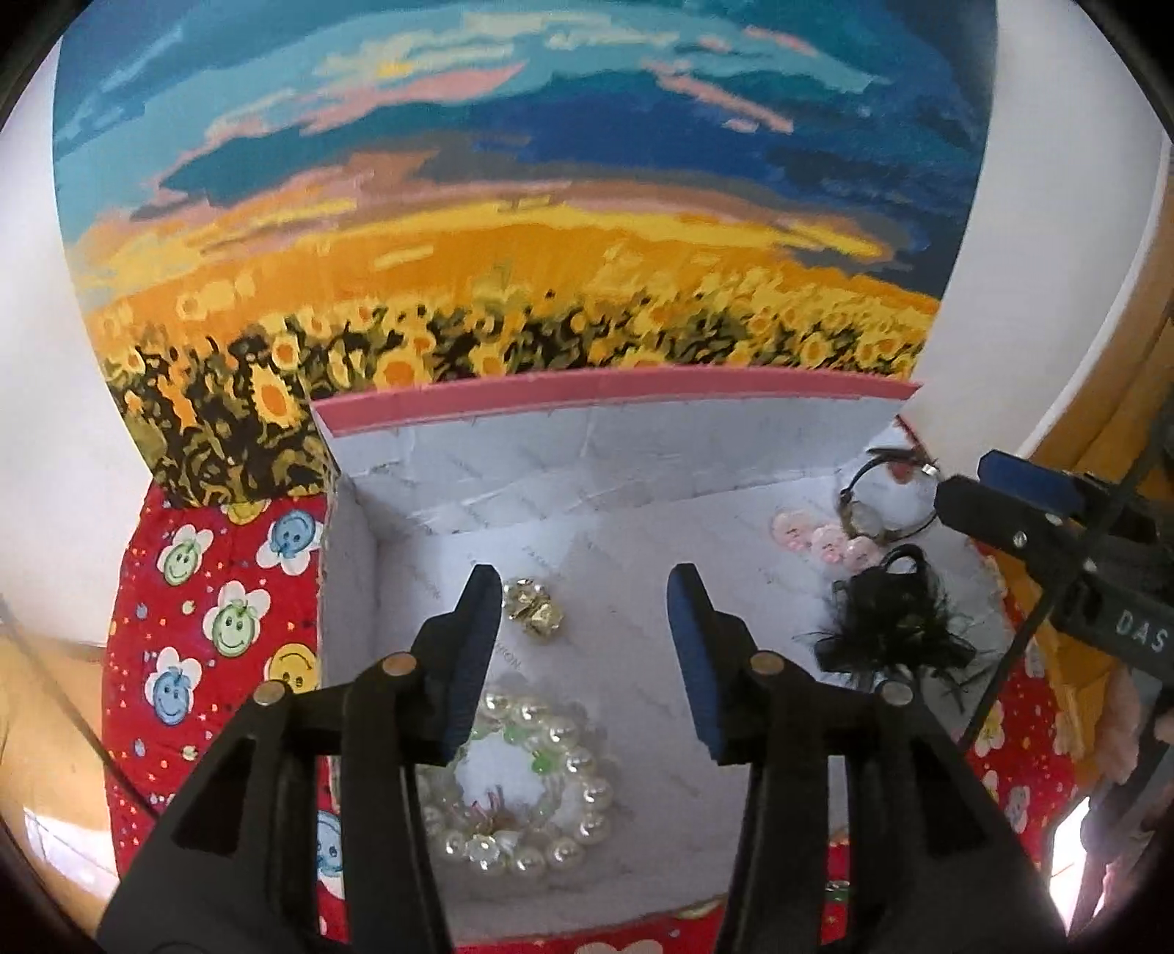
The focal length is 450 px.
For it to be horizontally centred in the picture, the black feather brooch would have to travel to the left.
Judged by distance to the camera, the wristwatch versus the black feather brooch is farther.
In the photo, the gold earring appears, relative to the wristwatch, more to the left.
